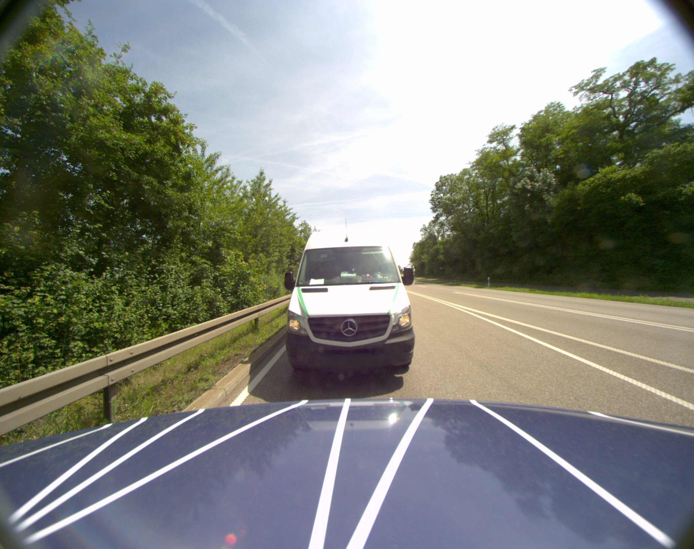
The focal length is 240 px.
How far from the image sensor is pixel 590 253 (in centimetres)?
2003

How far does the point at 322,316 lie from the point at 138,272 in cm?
511

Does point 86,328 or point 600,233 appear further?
point 600,233

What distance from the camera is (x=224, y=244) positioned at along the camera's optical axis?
38.1 ft

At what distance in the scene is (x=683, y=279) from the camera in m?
14.6

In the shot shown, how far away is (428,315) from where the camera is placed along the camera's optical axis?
947 cm

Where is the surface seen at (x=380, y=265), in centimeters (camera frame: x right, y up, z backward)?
(71, 27, -546)

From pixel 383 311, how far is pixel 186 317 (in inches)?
237

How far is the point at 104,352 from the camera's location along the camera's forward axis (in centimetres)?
449

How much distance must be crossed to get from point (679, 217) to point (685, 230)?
9.33 feet

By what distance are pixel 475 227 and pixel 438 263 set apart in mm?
21451

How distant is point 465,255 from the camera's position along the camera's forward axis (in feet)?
143

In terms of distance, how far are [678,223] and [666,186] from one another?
2.67 metres

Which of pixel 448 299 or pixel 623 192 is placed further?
pixel 623 192

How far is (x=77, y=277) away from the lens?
462 centimetres

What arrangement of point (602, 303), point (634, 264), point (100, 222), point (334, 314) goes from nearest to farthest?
point (334, 314)
point (100, 222)
point (602, 303)
point (634, 264)

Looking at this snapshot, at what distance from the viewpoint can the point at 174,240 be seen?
23.3ft

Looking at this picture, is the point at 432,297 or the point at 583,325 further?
the point at 432,297

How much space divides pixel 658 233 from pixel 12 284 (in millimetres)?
28862

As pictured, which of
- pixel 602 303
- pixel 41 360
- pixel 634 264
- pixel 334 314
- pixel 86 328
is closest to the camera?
pixel 334 314

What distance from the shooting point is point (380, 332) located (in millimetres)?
3281

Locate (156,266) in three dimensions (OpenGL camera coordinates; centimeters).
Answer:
(-525, 30, -667)

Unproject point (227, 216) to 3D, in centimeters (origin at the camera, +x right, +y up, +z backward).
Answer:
(-489, 247, -988)
